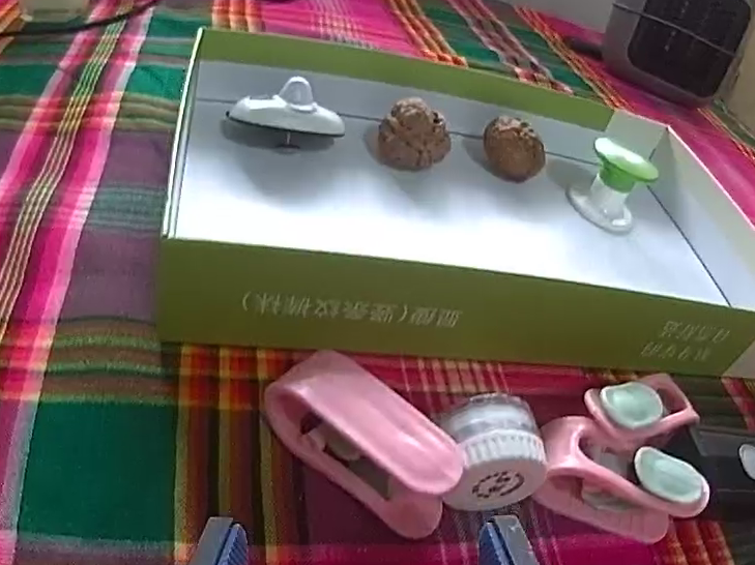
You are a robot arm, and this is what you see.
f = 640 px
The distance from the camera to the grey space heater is 40.1 cm.
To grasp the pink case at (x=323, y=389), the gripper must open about 2.6 cm.
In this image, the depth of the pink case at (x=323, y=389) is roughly 14.3 cm.
